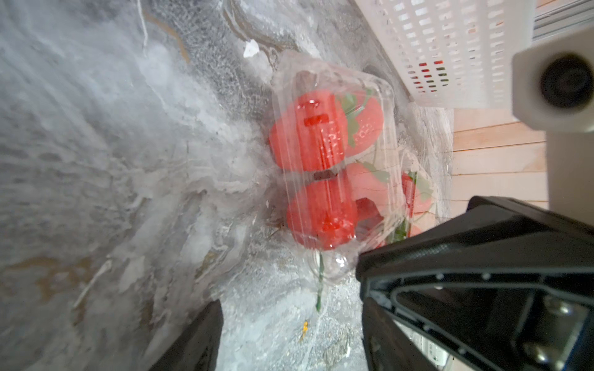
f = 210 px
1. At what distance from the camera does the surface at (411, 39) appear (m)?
It's about 0.189 m away.
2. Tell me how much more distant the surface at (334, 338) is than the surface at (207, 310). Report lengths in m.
The surface at (334, 338) is 0.078 m farther back.
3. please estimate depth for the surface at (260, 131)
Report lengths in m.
0.114 m or so.
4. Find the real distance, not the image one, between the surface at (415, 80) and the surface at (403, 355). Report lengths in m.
Looks like 0.269 m.
